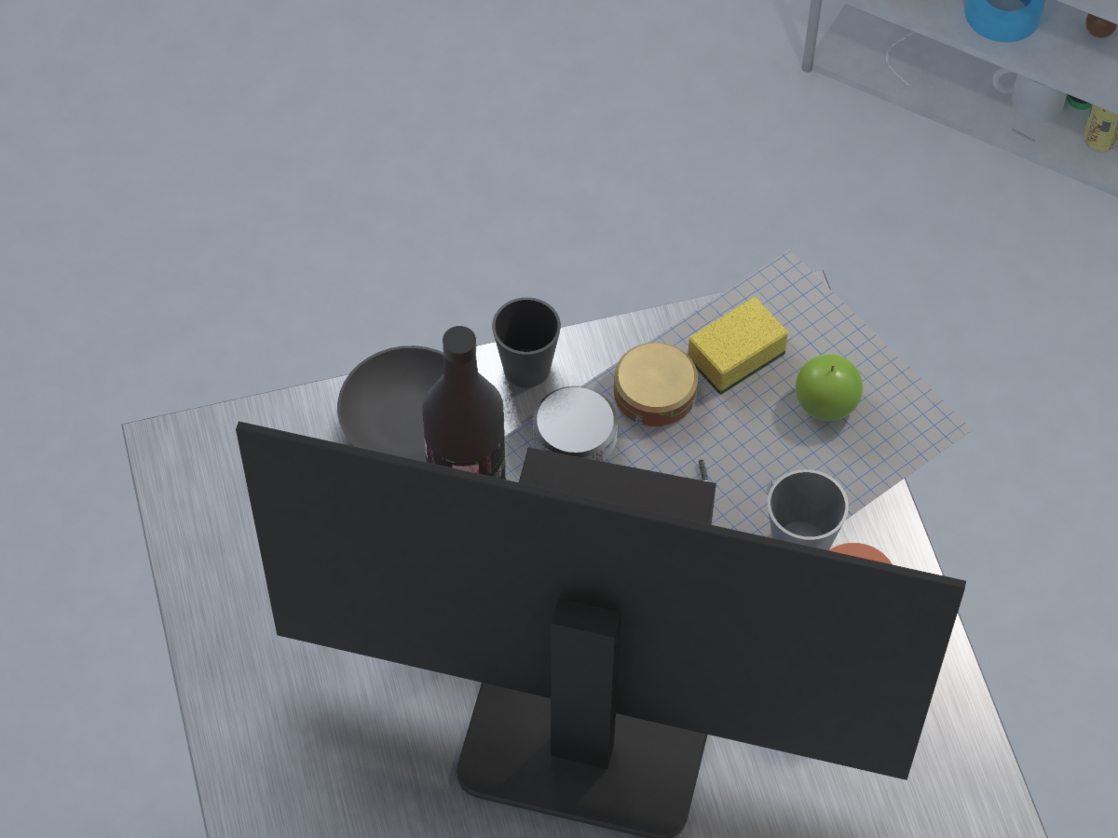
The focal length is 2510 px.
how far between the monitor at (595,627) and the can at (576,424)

~0.43 metres

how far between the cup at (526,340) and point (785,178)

~1.35 metres

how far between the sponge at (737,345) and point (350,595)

~0.54 metres

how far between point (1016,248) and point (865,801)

~1.62 metres

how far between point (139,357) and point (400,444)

~1.23 metres

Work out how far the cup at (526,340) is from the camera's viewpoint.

~2.58 metres

